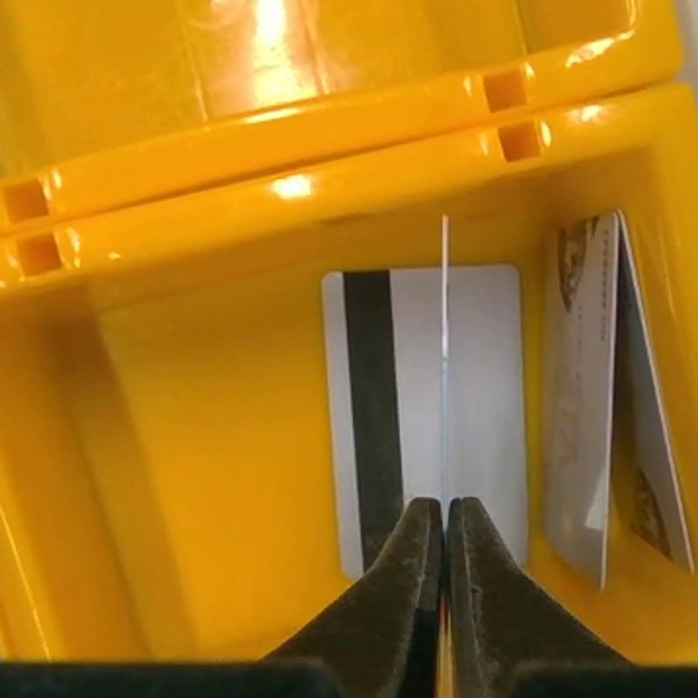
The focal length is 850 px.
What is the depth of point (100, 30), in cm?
21.5
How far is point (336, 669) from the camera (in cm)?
7.6
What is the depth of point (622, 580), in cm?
21.2
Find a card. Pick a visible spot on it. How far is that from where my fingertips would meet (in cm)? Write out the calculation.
Where the fingertips would meet: pixel (445, 514), depth ≈ 15.0 cm
Card: pixel (388, 369), depth ≈ 23.2 cm
Forward = object depth - fingertip depth = 23.2 - 15.0 = 8.2 cm
Right of the fingertips ≈ -1.6 cm
Down from the fingertips ≈ -3.1 cm
Distance = sqrt(forward^2 + right^2 + down^2) = sqrt(8.2^2 + (-1.6)^2 + (-3.1)^2) = 8.9 cm
